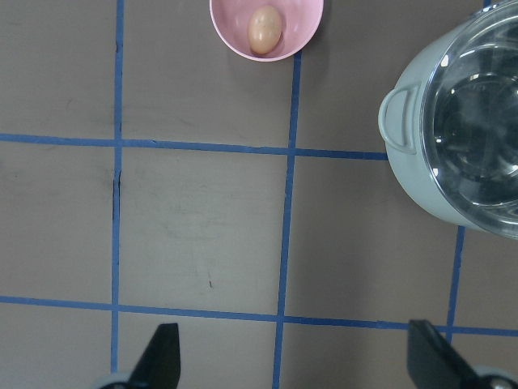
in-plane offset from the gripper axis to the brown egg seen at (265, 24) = left: 8 millimeters, then up: 237 millimeters
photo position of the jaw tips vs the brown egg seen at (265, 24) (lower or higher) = lower
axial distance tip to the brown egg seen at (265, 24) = 331 millimeters
